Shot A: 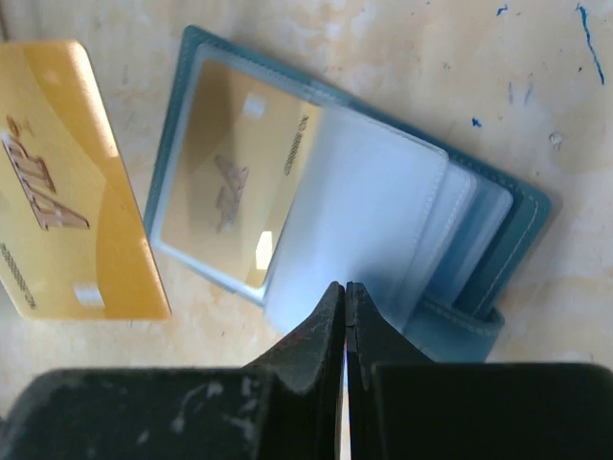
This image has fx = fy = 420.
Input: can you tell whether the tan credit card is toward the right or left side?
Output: left
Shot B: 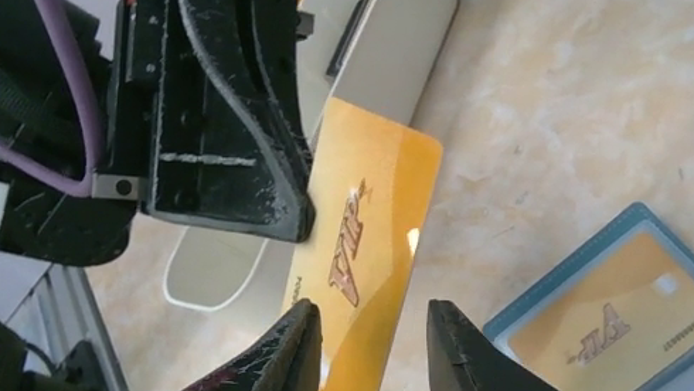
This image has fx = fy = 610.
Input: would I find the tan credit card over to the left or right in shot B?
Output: right
